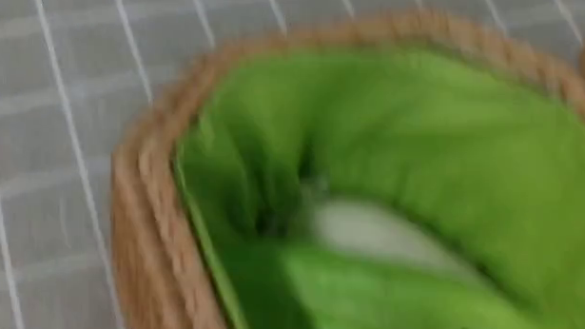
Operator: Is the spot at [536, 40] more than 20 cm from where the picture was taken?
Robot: yes
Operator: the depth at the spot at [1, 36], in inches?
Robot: Approximately 17.7 in.
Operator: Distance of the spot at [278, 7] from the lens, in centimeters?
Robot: The camera is 48.0 cm from the spot at [278, 7].
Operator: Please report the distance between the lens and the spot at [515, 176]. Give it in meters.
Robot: 0.323 m from the camera.
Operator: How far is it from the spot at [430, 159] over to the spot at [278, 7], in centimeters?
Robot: Roughly 17.9 cm in a straight line.
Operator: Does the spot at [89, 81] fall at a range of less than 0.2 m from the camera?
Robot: no
